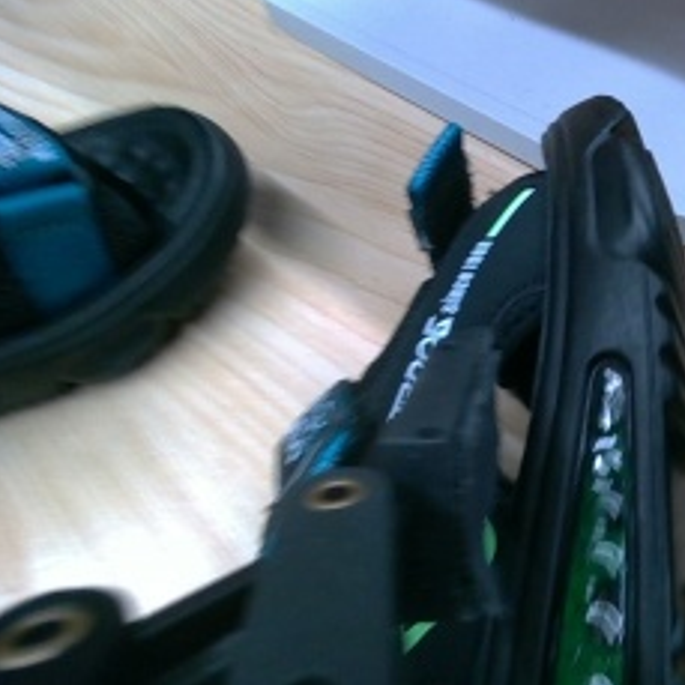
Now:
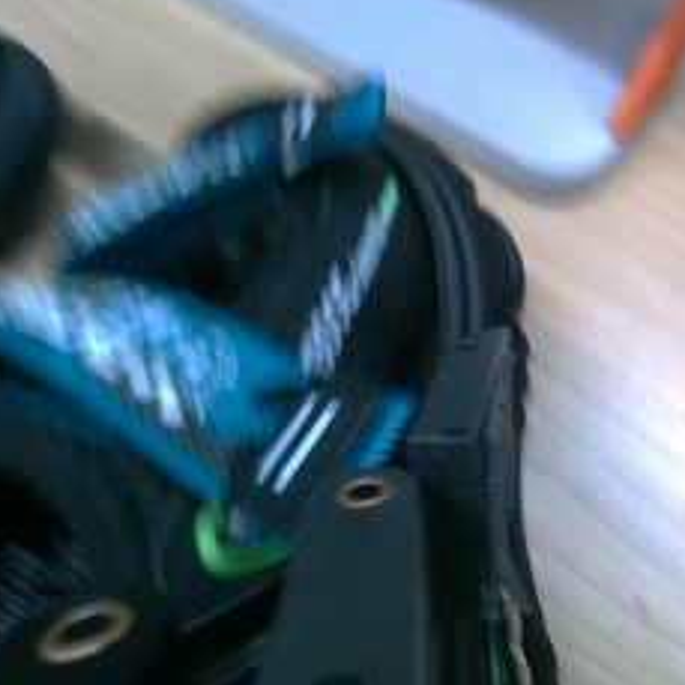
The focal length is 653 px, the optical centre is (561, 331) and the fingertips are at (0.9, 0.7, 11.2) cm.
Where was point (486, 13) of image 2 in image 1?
[631, 67]
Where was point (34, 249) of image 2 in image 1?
[231, 318]
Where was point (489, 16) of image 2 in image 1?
[634, 70]
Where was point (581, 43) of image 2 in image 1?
out of view
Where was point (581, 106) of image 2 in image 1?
out of view
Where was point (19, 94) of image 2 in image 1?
[214, 169]
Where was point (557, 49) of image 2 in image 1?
out of view
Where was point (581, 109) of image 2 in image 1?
out of view
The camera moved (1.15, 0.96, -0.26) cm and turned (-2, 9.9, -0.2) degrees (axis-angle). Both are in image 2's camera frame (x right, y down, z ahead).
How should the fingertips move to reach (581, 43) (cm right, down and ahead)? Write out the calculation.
Match in image 1: out of view, so can't triangulate
Depth by eye ~ 25.4 cm
Right of the camera = (x - centre x) * depth / focal length = (581 - 561) * 25.4 / 653 = 0.8 cm
Down from the camera = (y - centre y) * depth / focal length = (43 - 331) * 25.4 / 653 = -11.2 cm
Offset = (right, down, depth) - fingertips = (0.8, -11.2, 25.4) - (0.9, 0.7, 11.2) = (-0.1, -11.9, 14.2) cm
Between the fingers? no
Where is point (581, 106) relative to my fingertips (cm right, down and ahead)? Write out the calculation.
Match in image 1: out of view, so can't triangulate
Depth by eye ~ 23.4 cm
Right of the camera = (x - centre x) * depth / focal length = (581 - 561) * 23.4 / 653 = 0.7 cm
Down from the camera = (y - centre y) * depth / focal length = (106 - 331) * 23.4 / 653 = -8.1 cm
Offset = (right, down, depth) - fingertips = (0.7, -8.1, 23.4) - (0.9, 0.7, 11.2) = (-0.2, -8.8, 12.2) cm
Between the fingers? no
